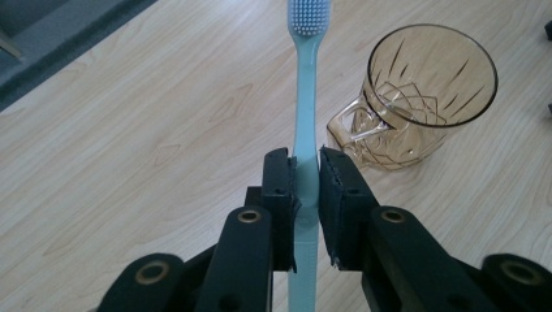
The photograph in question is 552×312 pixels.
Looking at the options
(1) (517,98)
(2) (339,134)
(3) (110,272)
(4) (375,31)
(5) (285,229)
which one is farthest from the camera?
(4) (375,31)

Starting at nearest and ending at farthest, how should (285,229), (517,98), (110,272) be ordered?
(285,229) → (110,272) → (517,98)

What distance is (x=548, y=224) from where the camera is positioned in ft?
0.745

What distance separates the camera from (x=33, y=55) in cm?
112.2

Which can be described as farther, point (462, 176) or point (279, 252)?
point (462, 176)

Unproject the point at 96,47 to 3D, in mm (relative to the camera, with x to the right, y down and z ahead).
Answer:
(-217, -132, 340)

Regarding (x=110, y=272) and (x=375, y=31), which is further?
(x=375, y=31)

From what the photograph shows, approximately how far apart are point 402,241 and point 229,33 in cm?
32.4

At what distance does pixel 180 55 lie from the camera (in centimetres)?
32.5

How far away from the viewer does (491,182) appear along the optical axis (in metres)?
0.242

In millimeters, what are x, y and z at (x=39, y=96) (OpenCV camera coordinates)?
(-270, -68, 321)

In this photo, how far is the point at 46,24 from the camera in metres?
1.179

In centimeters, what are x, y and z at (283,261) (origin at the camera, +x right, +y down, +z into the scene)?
(0.2, 3.0, 8.0)

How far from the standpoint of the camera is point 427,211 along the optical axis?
23.9cm

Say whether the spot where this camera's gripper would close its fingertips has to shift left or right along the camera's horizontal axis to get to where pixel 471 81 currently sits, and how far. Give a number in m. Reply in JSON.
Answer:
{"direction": "right", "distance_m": 0.121}

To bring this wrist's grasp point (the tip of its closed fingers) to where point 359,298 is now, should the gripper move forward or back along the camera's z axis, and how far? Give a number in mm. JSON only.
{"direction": "forward", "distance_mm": 107}

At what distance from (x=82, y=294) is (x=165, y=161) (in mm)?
133

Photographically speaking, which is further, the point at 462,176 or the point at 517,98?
the point at 517,98

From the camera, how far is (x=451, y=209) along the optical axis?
0.779ft

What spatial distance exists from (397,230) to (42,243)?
0.318 metres

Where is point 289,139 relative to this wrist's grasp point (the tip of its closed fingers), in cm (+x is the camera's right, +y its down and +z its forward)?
(0.4, -2.2, 16.3)

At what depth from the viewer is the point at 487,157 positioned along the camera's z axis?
250 mm

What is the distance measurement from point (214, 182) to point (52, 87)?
23.4 cm

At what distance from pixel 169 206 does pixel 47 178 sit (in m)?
0.137

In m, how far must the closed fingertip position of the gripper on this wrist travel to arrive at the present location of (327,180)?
0.021

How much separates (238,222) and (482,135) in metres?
0.278

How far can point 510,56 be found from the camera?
0.936 feet
